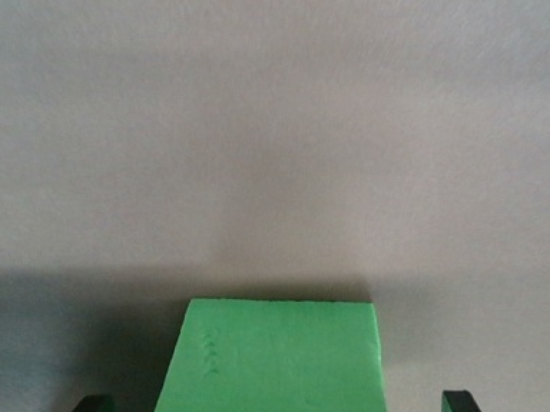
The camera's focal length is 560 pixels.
Can you tell how far the point at [163, 142] is from the camera?
=> ~6.4 inches
So how far is the point at [397, 135] from the point at [106, 180]?
=> ~3.4 inches
What's the distance from my viewpoint to the point at [459, 384]?
=> ~7.5 inches
